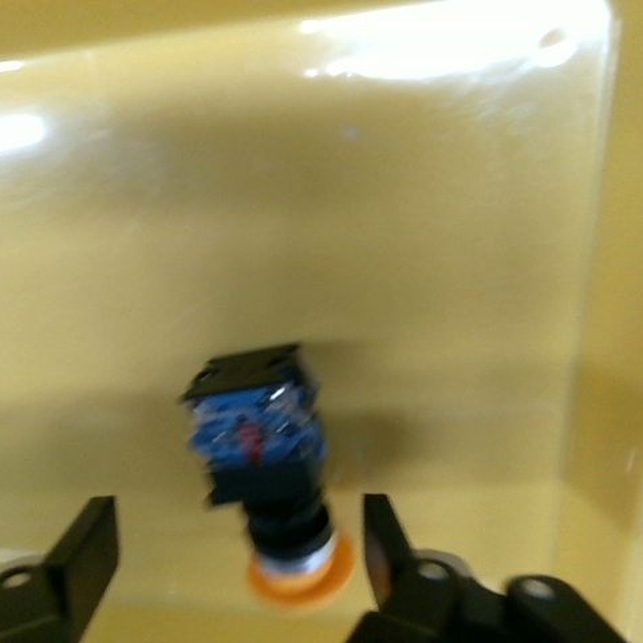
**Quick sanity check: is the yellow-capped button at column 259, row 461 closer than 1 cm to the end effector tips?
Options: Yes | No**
No

